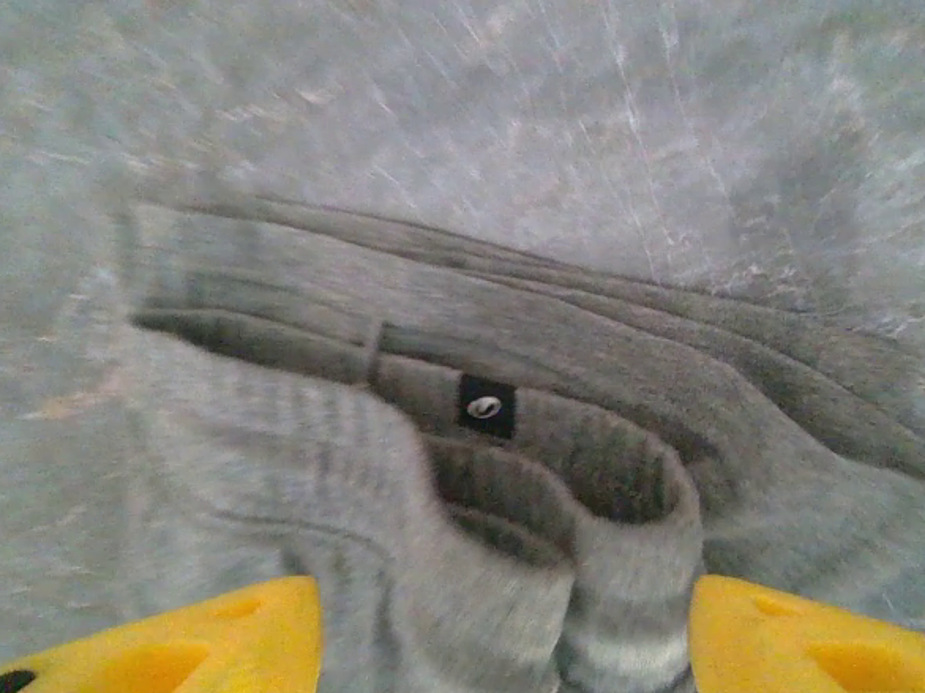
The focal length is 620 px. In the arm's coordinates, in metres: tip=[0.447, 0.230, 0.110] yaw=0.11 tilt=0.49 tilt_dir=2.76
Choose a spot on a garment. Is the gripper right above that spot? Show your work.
Garment: pixel (505, 449)
Going straight down, the gripper lands at: (626, 452)
Offset right in the picture ≈ -0.034 m
Offset up in the picture ≈ -0.003 m
Picture right, in the arm's axes = (cos(yaw), sin(yaw)) = (cos(0.11), sin(0.11)) = (0.994, 0.110)
Picture up, in the arm's axes = (-sin(yaw), cos(yaw)) = (-0.110, 0.994)
Move = offset right · picture right + offset up · picture up = -0.034 · (0.994, 0.110) + (-0.003) · (-0.110, 0.994) = (-0.033, -0.007) m
Goal = tip + move = (0.447, 0.230) + (-0.033, -0.007) = (0.414, 0.223) m
Distance to move = √((-0.033)² + (-0.007)²) = 0.034 m
Lined up (within 0.02 m)? 0.034 ≥ 0.02, so no
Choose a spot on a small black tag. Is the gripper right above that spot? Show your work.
Small black tag: pixel (485, 401)
Going straight down, the gripper lands at: (626, 452)
Offset right in the picture ≈ -0.041 m
Offset up in the picture ≈ 0.009 m
Picture right, in the arm's axes = (cos(yaw), sin(yaw)) = (cos(0.11), sin(0.11)) = (0.994, 0.110)
Picture up, in the arm's axes = (-sin(yaw), cos(yaw)) = (-0.110, 0.994)
Move = offset right · picture right + offset up · picture up = -0.041 · (0.994, 0.110) + 0.009 · (-0.110, 0.994) = (-0.042, 0.004) m
Goal = tip + move = (0.447, 0.230) + (-0.042, 0.004) = (0.405, 0.234) m
Distance to move = √((-0.042)² + 0.004²) = 0.042 m
Lined up (within 0.02 m)? 0.042 ≥ 0.02, so no
